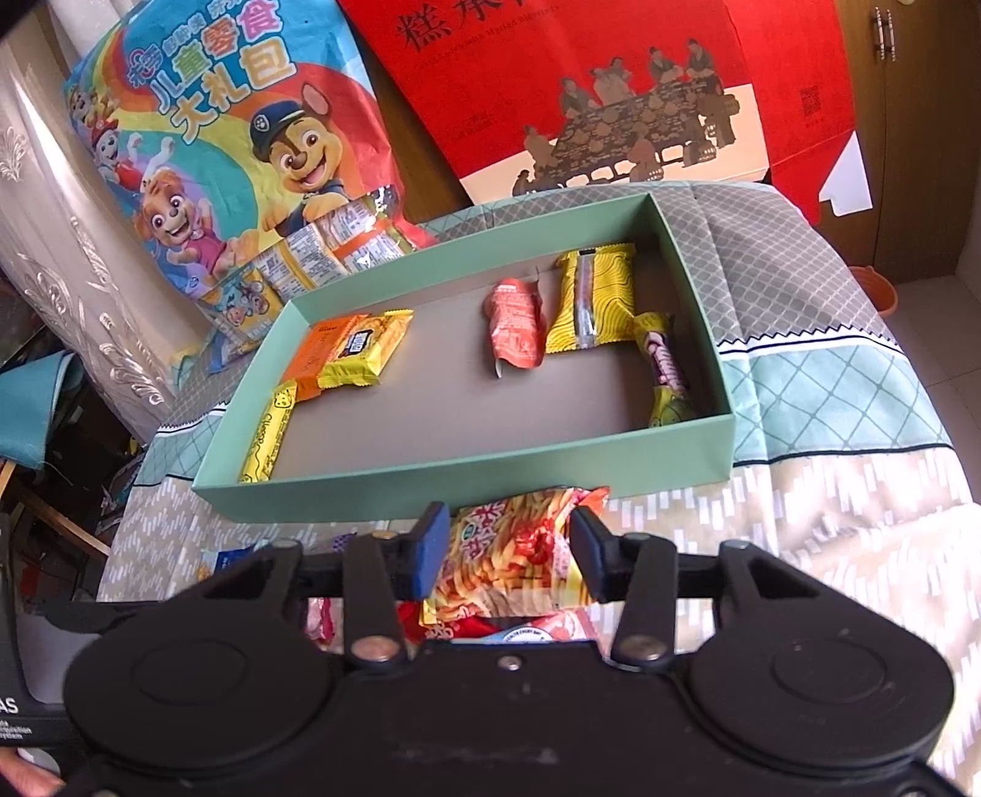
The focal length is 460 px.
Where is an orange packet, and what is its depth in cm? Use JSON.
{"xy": [512, 308], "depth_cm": 35.6}
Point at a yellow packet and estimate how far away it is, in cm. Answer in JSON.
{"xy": [594, 316], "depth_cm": 31.5}
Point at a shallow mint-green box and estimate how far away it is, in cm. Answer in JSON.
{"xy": [376, 452], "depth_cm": 32.9}
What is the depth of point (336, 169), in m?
0.416
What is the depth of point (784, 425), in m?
0.232
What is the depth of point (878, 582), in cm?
15.9
